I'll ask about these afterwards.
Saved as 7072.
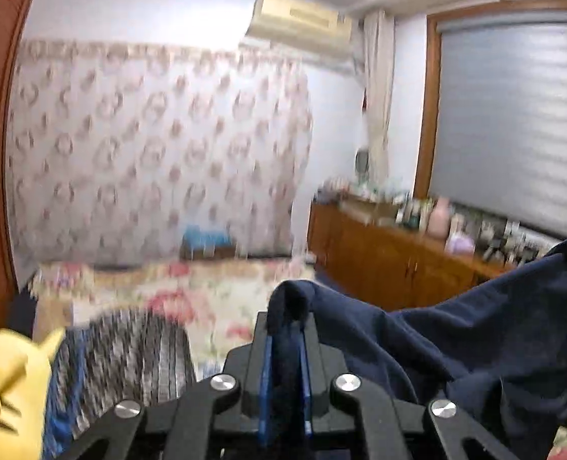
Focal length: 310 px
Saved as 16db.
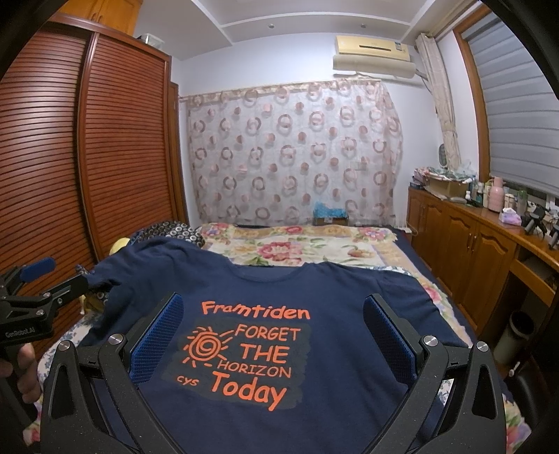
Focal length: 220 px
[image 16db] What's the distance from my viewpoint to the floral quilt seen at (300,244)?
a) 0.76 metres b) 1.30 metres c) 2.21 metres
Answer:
b
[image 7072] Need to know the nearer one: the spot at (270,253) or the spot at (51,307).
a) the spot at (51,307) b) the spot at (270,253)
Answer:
a
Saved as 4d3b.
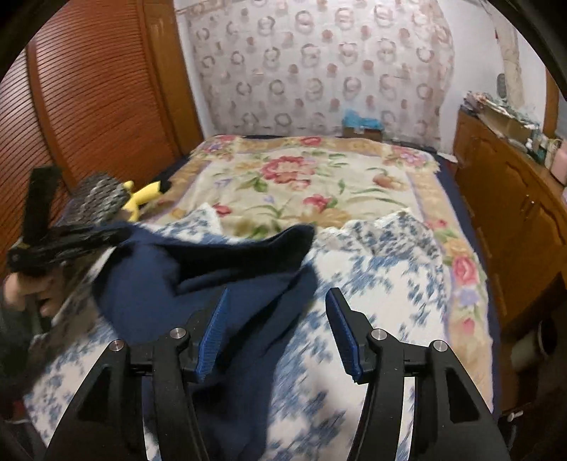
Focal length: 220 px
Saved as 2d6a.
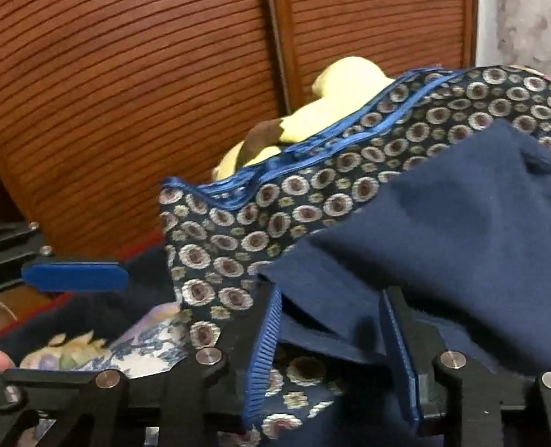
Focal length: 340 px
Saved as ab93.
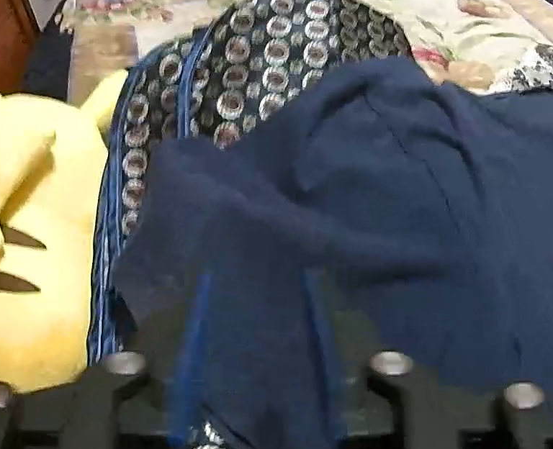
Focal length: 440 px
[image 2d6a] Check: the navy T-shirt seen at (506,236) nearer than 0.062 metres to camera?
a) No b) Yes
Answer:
a
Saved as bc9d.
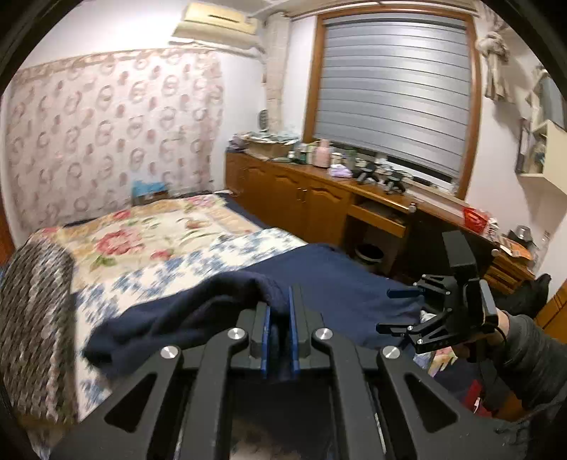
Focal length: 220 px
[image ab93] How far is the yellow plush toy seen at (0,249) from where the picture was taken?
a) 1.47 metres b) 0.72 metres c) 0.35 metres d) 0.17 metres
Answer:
c
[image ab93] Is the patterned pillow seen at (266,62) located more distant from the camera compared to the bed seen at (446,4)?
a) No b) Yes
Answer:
a
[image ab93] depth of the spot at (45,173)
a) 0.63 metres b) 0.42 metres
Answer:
b
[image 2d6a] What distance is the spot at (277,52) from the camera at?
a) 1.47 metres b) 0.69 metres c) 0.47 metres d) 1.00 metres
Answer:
b
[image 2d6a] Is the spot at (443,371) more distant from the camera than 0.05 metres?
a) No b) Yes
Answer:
b
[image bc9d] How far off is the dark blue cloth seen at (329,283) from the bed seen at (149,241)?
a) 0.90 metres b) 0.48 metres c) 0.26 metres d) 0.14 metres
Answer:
a
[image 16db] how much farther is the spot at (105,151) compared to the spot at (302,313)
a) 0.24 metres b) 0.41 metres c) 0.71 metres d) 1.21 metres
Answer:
b
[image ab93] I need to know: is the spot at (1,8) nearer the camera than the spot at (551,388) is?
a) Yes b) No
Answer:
b
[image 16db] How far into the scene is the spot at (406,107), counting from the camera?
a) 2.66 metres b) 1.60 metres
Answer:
b
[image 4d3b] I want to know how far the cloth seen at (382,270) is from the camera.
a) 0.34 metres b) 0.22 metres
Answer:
b
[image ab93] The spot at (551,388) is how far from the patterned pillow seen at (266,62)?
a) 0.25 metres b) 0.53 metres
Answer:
a
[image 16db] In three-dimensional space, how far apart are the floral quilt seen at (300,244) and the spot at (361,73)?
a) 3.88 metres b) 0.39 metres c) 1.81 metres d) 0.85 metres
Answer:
c
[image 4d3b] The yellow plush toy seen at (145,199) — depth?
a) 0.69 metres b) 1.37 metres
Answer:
a
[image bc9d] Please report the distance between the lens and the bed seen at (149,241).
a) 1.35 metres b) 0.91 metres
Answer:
b
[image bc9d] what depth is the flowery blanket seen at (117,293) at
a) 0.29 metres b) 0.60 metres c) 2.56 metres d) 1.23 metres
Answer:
a
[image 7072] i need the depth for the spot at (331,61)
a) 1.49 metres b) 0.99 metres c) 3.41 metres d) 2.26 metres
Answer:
d
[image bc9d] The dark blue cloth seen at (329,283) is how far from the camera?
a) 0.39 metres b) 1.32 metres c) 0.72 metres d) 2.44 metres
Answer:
a
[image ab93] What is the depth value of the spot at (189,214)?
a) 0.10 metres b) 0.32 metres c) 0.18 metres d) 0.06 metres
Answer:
c
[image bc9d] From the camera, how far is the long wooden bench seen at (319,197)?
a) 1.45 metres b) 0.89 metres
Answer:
a
